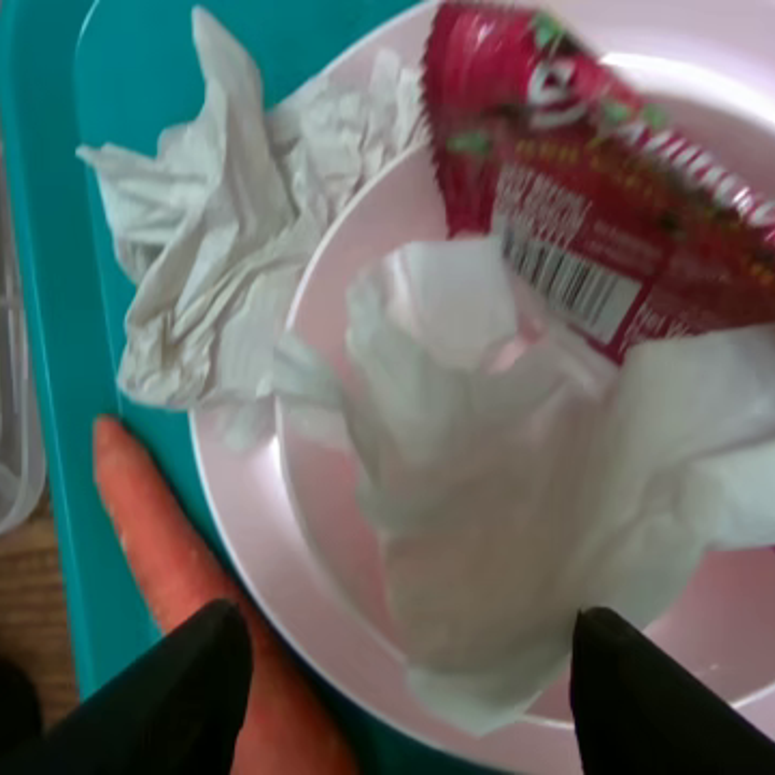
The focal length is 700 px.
The red wrapper located at (657, 250) is where the carrot located at (289, 743) has to end up. Which way does it move, left or right?
Right
To line up with the teal tray located at (97, 76), should the gripper slide right or left?
Left
To drag the carrot located at (289, 743) across to the red wrapper located at (657, 250), does it go up or down in the image?
Up
Up or down in the image: which way must the teal tray located at (97, 76) move to reach the red wrapper located at (657, 250)?
Down
quick depth q: does the teal tray located at (97, 76) need to go farther from the cam or closer to the cam to get to the red wrapper located at (657, 250)?
Closer
